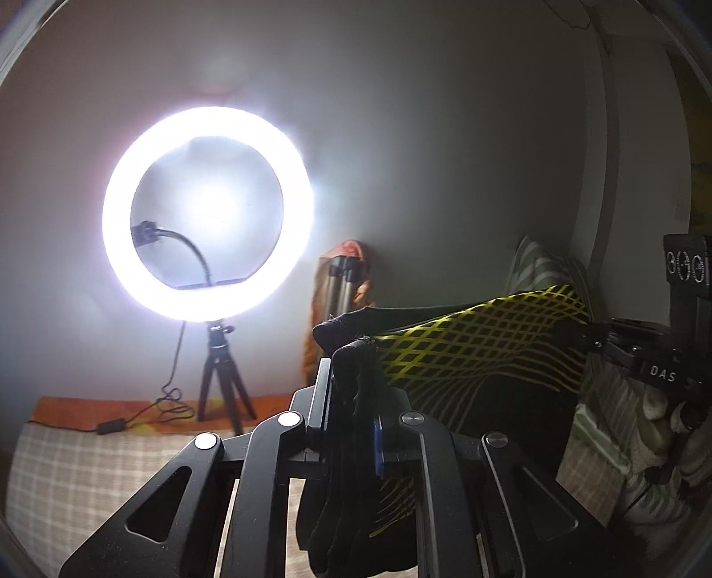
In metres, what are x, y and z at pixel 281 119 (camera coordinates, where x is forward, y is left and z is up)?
(0.320, 0.098, 0.249)

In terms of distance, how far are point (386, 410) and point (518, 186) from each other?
2.490 feet

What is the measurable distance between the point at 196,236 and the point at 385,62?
0.407m

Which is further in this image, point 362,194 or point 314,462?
point 362,194

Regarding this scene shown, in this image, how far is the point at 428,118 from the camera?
1.366 feet

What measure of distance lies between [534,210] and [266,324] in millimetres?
807

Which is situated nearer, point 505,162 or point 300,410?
point 300,410

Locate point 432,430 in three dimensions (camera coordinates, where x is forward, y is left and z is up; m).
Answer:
(0.074, -0.025, -0.041)

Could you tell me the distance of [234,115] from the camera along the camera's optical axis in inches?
9.15

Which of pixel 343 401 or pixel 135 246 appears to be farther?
pixel 135 246

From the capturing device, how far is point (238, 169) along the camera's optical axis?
29.1 centimetres

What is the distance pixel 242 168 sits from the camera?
293 millimetres

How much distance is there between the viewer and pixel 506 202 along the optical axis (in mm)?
603

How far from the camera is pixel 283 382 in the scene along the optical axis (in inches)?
19.79

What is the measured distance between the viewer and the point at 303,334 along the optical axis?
0.480 m

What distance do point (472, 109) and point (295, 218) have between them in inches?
18.28

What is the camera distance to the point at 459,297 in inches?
25.52

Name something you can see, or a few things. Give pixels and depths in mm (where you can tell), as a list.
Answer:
- folded tripod (343, 285): 428 mm
- small tripod (224, 381): 351 mm
- pants (481, 351)
- lit ring light (207, 214)
- checked bedspread (89, 471)
